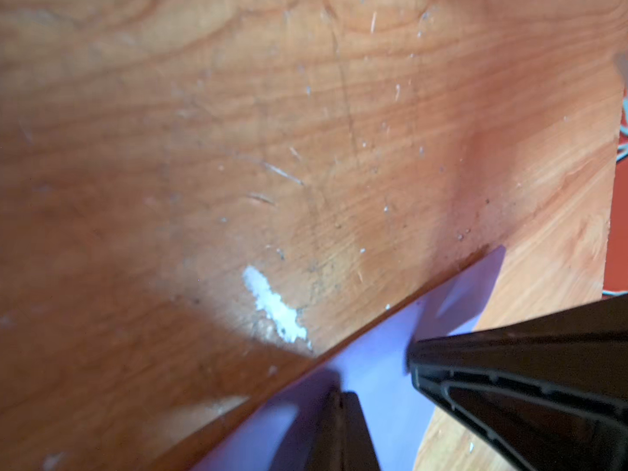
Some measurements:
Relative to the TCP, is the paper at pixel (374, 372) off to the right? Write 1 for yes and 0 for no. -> 1
